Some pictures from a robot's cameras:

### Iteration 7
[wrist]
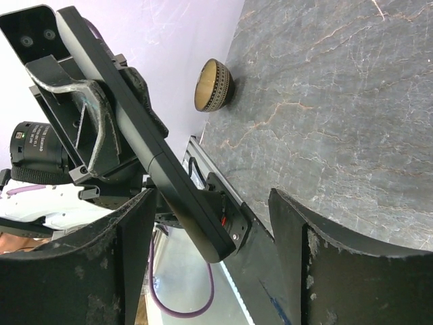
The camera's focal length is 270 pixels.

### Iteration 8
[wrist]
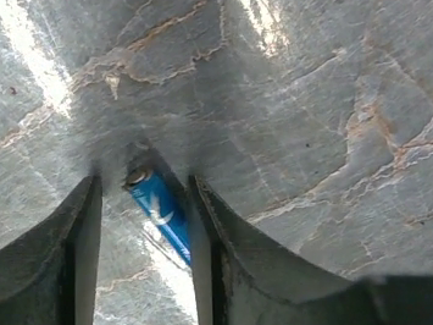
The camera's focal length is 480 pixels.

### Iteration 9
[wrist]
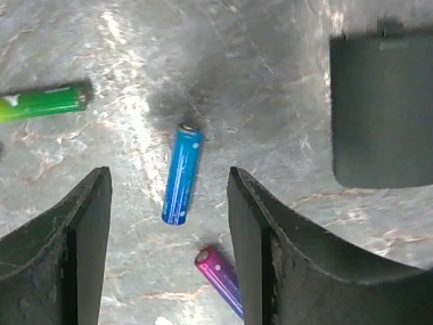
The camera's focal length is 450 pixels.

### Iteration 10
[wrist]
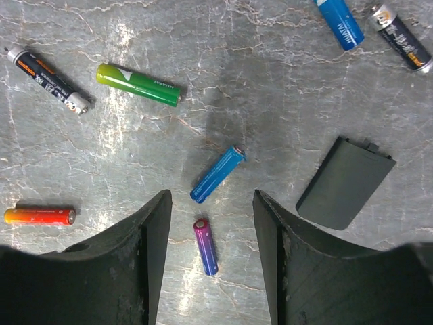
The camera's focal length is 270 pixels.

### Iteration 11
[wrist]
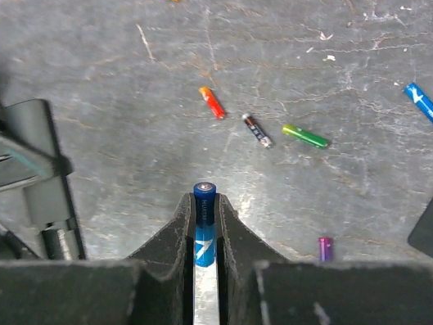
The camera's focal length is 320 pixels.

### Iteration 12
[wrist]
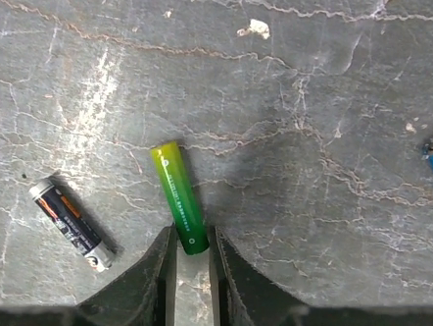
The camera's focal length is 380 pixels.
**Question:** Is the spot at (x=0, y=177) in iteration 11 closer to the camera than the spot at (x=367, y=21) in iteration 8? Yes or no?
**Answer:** no

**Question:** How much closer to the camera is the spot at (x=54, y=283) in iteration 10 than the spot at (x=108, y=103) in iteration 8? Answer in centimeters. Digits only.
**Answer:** 8.9

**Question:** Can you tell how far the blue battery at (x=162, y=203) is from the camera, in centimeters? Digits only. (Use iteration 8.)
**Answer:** 14.8

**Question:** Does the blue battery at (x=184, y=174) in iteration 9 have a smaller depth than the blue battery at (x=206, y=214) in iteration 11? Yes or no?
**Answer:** no

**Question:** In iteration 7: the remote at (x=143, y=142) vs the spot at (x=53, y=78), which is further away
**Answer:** spot at (x=53, y=78)

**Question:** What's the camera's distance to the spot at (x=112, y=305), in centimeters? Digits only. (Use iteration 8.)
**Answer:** 18.1

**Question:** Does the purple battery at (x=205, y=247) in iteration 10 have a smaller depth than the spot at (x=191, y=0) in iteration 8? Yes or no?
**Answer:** no

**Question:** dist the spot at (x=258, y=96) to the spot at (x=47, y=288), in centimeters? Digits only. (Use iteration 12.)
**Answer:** 11.9

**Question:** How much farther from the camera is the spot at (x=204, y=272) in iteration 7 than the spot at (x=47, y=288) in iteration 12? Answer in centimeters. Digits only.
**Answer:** 38.6

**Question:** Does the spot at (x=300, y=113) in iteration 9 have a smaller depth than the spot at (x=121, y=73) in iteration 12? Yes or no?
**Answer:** no

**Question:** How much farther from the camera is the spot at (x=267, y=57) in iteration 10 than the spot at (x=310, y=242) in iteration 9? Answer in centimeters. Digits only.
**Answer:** 4.7

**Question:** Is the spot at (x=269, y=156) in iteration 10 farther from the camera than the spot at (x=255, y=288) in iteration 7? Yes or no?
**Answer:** no

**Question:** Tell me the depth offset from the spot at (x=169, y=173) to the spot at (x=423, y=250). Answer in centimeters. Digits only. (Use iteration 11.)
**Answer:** -10.6

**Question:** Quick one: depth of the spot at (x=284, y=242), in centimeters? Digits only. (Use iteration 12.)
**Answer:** 15.0

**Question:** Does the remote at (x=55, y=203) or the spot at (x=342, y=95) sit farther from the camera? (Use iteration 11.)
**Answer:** spot at (x=342, y=95)

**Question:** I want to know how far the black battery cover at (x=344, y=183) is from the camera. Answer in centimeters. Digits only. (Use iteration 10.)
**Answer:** 16.0

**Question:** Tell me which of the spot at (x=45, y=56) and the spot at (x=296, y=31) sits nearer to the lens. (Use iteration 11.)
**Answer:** spot at (x=296, y=31)

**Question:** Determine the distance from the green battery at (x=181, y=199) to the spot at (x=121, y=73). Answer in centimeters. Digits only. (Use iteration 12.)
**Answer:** 5.1

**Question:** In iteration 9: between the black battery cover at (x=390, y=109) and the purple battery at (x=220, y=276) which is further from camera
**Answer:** purple battery

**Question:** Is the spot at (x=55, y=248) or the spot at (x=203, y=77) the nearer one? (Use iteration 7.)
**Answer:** spot at (x=55, y=248)

